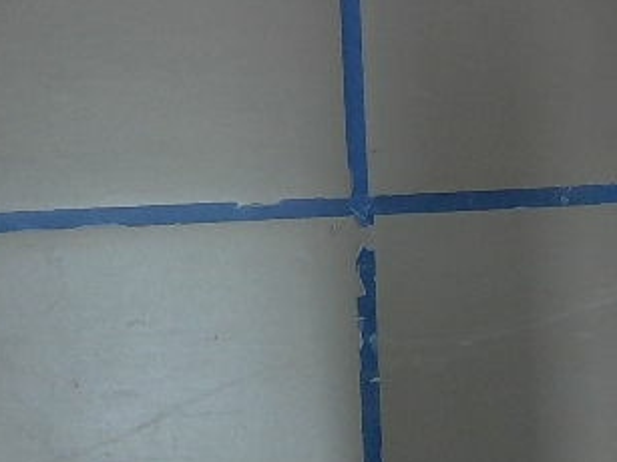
<question>Estimate the distance from the camera to the surface at (159,358).
1: 103 centimetres
2: 48 centimetres</question>
<answer>2</answer>
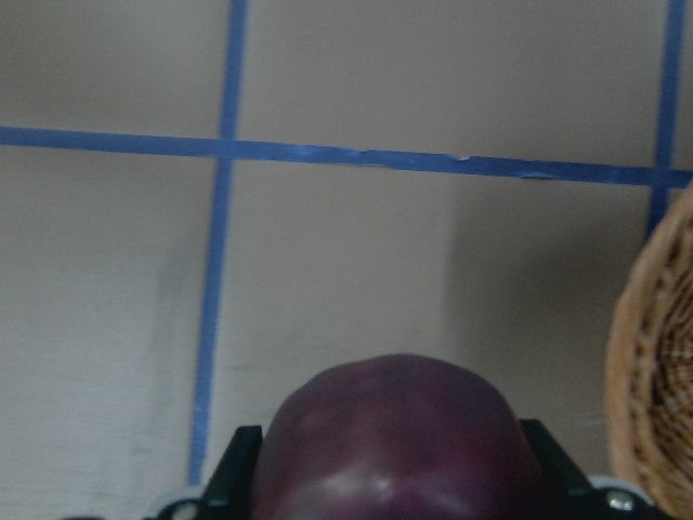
<question>Estimate the distance from the camera to the surface at (149,42).
1: 13 centimetres
2: 6 centimetres
3: 27 centimetres</question>
<answer>3</answer>
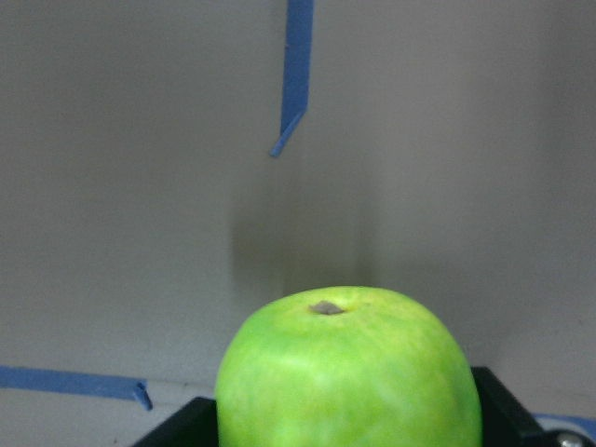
<question>Estimate the distance from the camera to the surface at (341,75).
1: 16 centimetres
2: 34 centimetres</question>
<answer>1</answer>
